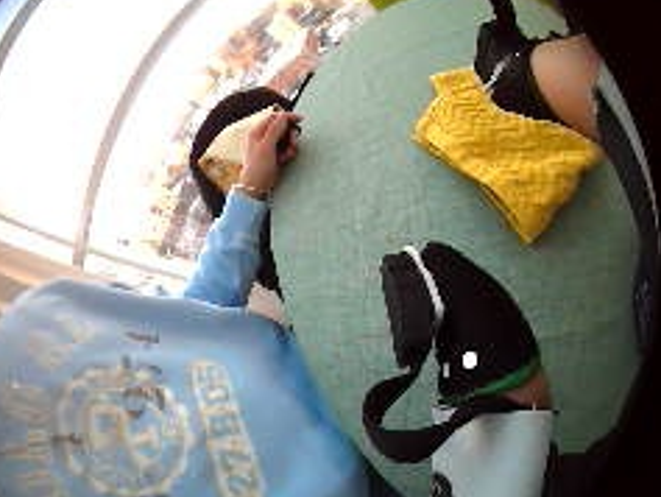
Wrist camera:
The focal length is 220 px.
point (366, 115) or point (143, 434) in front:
point (143, 434)
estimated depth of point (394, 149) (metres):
0.232
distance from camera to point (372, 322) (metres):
0.183
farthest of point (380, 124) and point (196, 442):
point (380, 124)
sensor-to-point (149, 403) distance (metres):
0.106
